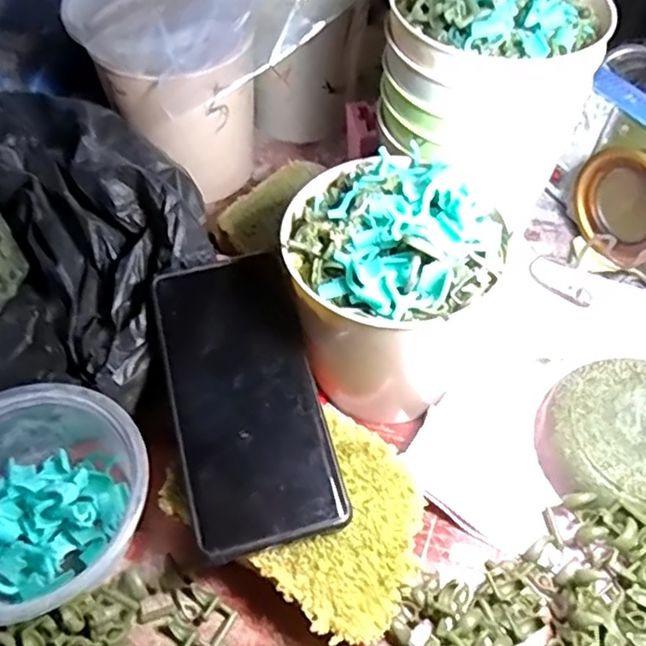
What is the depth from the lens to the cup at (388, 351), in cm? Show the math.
Edges: (291, 200), (444, 393)
Physical size across the line of sight ~ 14.0 cm
Size in pixels = sqrt((444 - 291)**2 + (393 - 200)**2) = 246 px
Focal length ~ 630 px
Depth = focal length * physical size / size in pixels = 630 * 14.0 / 246 = 35.9 cm
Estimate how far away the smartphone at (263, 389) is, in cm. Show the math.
Edges: (202, 266), (279, 545)
Physical size across the line of sight ~ 15.2 cm
Size in pixels = sqrt((279 - 202)**2 + (545 - 266)**2) = 289 px
Depth = focal length * physical size / size in pixels = 630 * 15.2 / 289 = 33.1 cm
